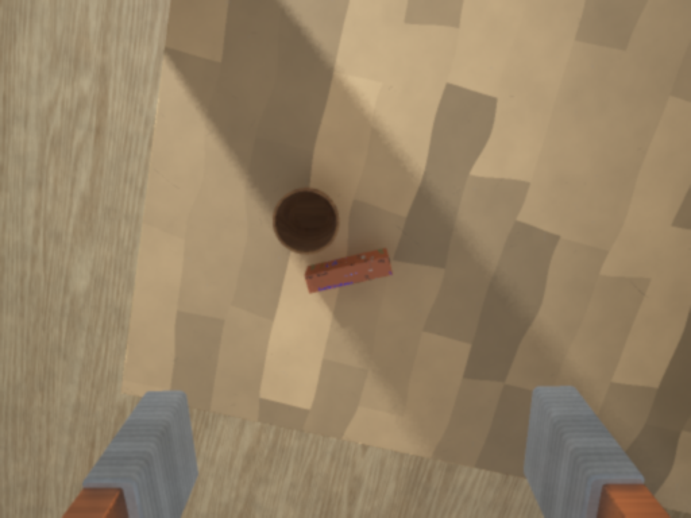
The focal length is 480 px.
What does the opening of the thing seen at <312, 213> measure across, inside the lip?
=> Approx. 5 centimeters.
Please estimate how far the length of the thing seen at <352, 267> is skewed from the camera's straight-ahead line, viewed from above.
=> Approx. 73°.
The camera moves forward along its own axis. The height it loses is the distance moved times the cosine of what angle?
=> Approx. 15°.
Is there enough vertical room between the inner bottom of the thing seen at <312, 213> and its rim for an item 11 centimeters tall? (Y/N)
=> N.
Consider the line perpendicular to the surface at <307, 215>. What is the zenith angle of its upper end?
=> Approx. 0°.
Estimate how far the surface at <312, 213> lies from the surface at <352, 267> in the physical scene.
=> Approx. 7 centimeters.
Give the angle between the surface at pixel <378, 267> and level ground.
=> Approx. 1°.
